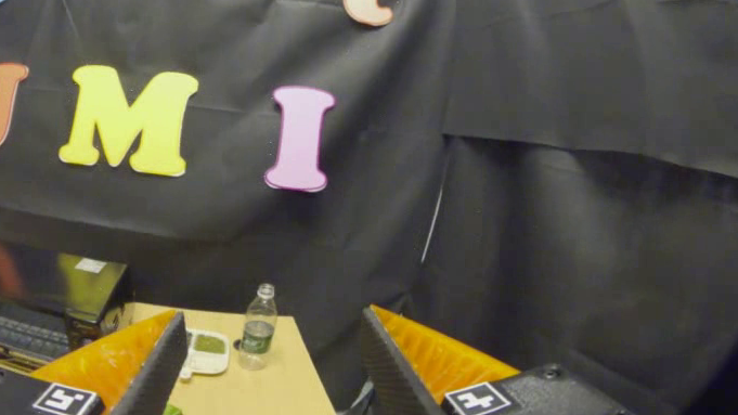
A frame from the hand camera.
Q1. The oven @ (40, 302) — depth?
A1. Around 32.5 centimeters.

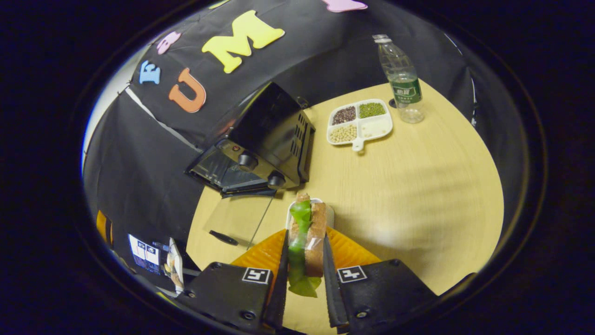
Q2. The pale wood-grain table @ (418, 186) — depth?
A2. Around 17.5 centimeters.

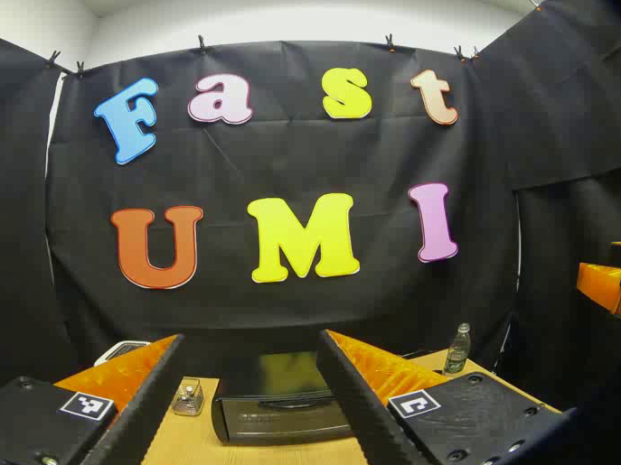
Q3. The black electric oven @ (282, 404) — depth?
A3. Around 39.3 centimeters.

